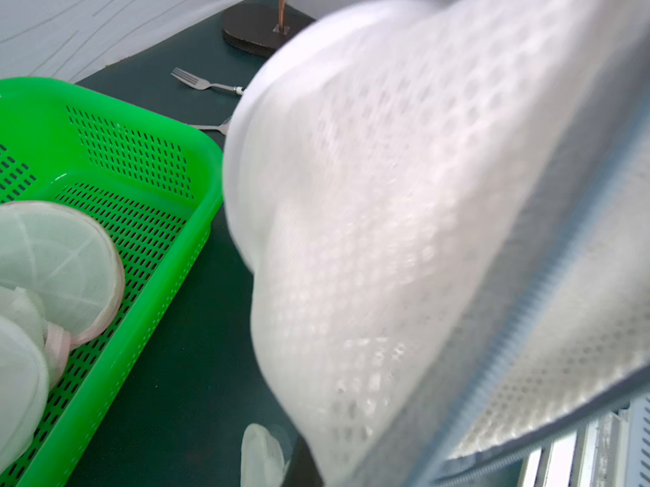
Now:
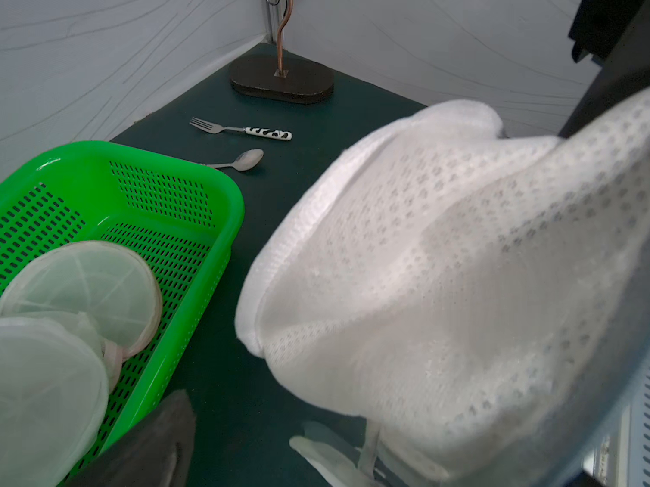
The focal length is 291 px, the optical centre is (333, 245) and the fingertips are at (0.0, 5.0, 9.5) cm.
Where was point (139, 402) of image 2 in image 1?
[87, 399]
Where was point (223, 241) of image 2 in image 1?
[202, 216]
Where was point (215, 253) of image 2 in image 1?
[191, 228]
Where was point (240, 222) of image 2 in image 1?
[223, 196]
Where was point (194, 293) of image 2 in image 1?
[163, 274]
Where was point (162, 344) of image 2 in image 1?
[121, 331]
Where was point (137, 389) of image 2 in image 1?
[86, 383]
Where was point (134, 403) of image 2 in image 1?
[81, 400]
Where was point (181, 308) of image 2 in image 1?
[147, 290]
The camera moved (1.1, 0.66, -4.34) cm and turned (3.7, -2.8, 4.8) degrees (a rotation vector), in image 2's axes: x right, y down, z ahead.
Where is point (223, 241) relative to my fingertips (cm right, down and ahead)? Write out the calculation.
Same point in image 1: (202, 216)
Lens distortion: small
Corrected for the turn = (202, 216) rotated by (-3.7, 2.8, -4.8) degrees = (218, 245)
Shift in x = 218 - 223 = -5 px, too small to triangulate
Estimated depth: about 29.3 cm
Right of the camera = (x - centre x) * depth / focal length = (223 - 333) * 29.3 / 291 = -11.1 cm
Down from the camera = (y - centre y) * depth / focal length = (241 - 245) * 29.3 / 291 = -0.4 cm
From the fingertips = (right, down, depth) - fingertips = (-11.1, -0.4, 29.3) - (0.0, 5.0, 9.5) = (-11.1, -5.4, 19.8) cm
Between the fingers? no
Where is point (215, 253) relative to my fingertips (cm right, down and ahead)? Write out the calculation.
Same point in image 1: (191, 228)
Lens distortion: small
Corrected for the turn = (191, 228) rotated by (-3.7, 2.8, -4.8) degrees = (208, 258)
Shift in x = 208 - 215 = -7 px, too small to triangulate
Estimated depth: about 28.8 cm
Right of the camera = (x - centre x) * depth / focal length = (215 - 333) * 28.8 / 291 = -11.7 cm
Down from the camera = (y - centre y) * depth / focal length = (253 - 245) * 28.8 / 291 = 0.8 cm
From the fingertips = (right, down, depth) - fingertips = (-11.7, 0.8, 28.8) - (0.0, 5.0, 9.5) = (-11.7, -4.2, 19.3) cm
Between the fingers? no
